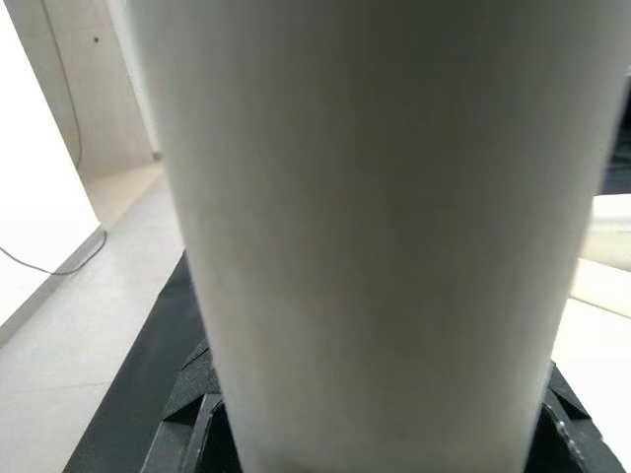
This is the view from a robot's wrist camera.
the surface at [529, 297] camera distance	2 in.
